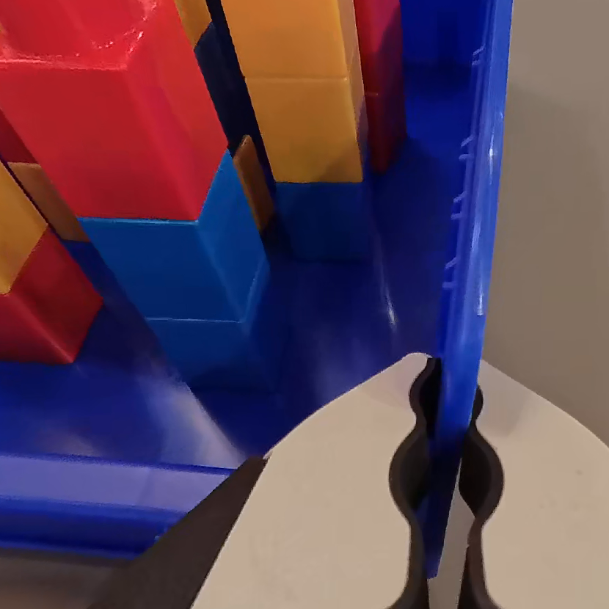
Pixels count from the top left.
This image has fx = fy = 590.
Looking at the point at (24, 483) and the point at (127, 603), the camera sits closer to the point at (127, 603).
Looking at the point at (522, 483) and the towers at (97, 122), the camera sits closer to the point at (522, 483).
Along the camera's viewing axis, the point at (34, 306) is 8.8 inches out.
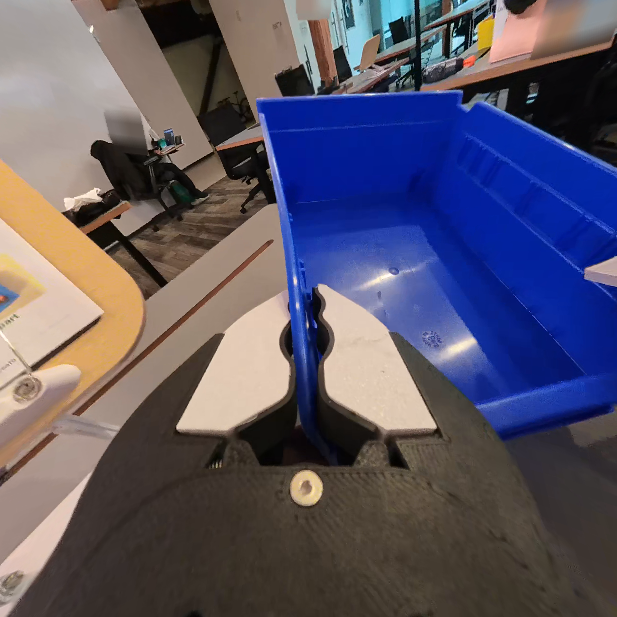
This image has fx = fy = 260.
Looking at the printed white sheet at (54, 307) and the seated person at (133, 173), the camera sits closer to the printed white sheet.
Looking at the empty blue plastic bin at (367, 160) and the point at (46, 370), the camera sits closer to the point at (46, 370).
Along the camera's viewing axis, the point at (7, 237) is 6.6 inches out.
